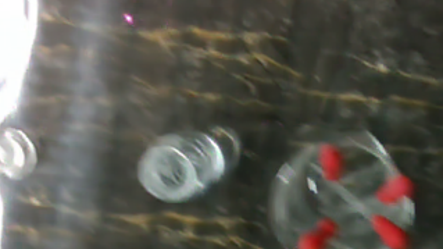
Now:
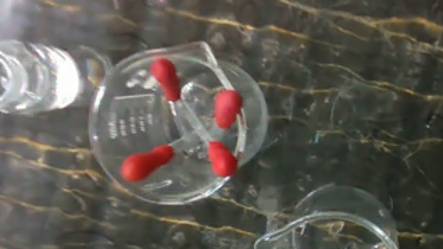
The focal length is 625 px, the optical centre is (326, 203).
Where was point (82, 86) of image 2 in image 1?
[225, 166]
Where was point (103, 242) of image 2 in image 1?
out of view
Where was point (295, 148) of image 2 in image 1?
[420, 202]
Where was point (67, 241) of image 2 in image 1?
out of view
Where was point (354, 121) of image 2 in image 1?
out of view
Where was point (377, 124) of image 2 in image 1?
out of view
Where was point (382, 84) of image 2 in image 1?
out of view
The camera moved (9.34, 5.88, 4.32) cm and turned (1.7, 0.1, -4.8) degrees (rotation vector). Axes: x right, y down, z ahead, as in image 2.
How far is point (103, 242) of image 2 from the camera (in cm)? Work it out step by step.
Match in image 1: out of view, so can't triangulate
Depth ≈ 46.5 cm
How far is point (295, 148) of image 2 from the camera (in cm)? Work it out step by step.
Match in image 1: (420, 202)
Lens distortion: small
With the camera's turn undone = (420, 202) rotated by (-1.7, -0.1, 4.8) degrees = (418, 228)
Disparity in x = 418 − 295 = 123 px
Pixels from centre = 418 − 326 = 92 px
Depth = (focal length × move right − pixels from centre × move ahead) ÷ disparity = (625 × 9.34 − 92 × 4.32) ÷ 123 = (5837.5 − 397.44) ÷ 123 = 5440.06 ÷ 123 = 44.2 cm
